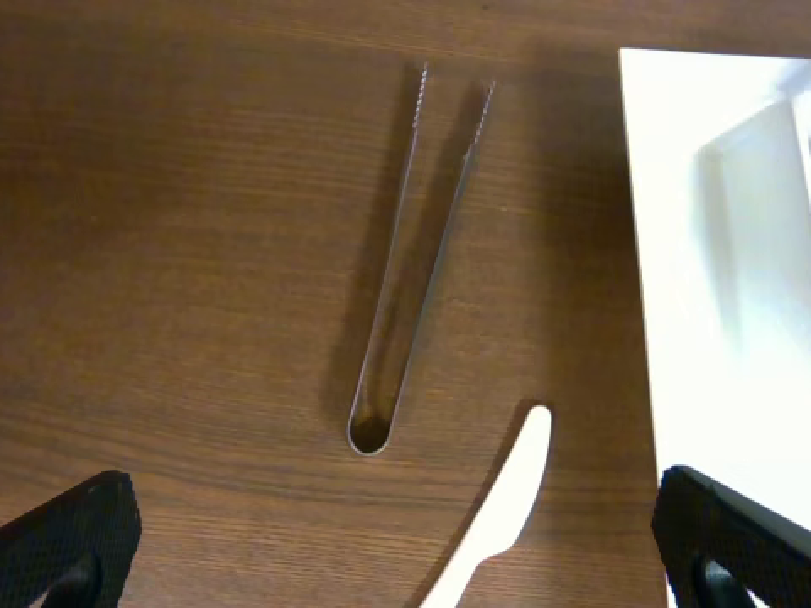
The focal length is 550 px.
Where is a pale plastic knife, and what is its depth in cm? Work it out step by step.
Location: (490, 537)
Opposite edges: (482, 506), (521, 528)
Apparent span = sqrt((521 - 482)^2 + (528 - 506)^2) = 45 px
Real span ≈ 2.3 cm
Distance from the camera = focal length * real span / apparent span = 550 * 2.3 / 45 = 28.1 cm
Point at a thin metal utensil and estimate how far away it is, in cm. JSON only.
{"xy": [367, 429], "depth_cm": 28.5}
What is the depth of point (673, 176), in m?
0.323
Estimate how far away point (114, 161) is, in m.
0.320
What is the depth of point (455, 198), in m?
0.320
